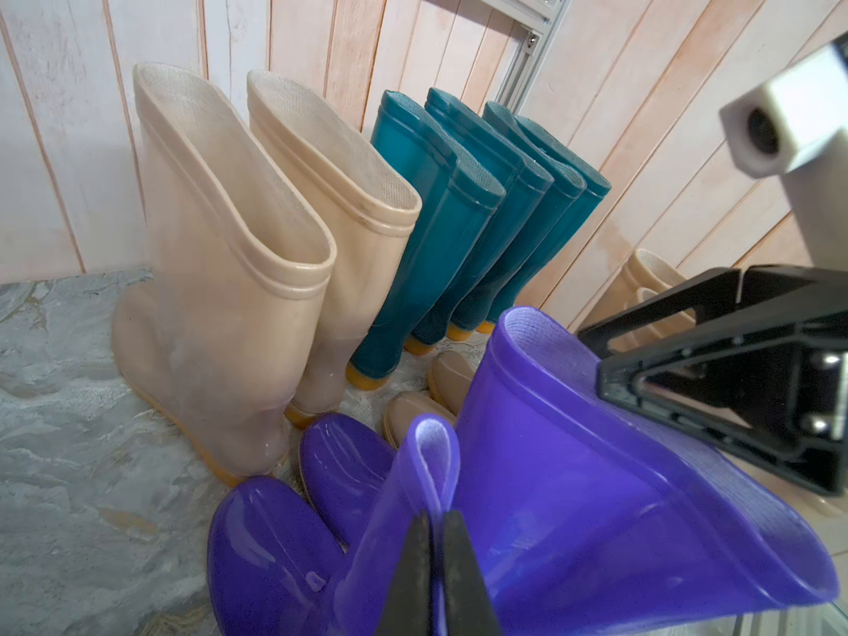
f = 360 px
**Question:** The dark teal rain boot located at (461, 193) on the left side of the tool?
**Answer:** No.

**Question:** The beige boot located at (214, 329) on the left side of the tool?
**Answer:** Yes.

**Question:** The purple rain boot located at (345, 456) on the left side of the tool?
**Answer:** Yes.

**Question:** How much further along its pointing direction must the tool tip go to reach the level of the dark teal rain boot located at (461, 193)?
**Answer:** Still 228 mm.

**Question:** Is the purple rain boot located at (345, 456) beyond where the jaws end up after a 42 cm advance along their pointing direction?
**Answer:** No.

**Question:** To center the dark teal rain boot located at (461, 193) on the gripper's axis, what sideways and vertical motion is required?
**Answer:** You'd move 19 mm right and 49 mm up.

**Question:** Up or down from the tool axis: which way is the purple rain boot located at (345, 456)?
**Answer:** It's down.

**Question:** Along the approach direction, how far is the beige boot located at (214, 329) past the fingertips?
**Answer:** Close to 120 mm.

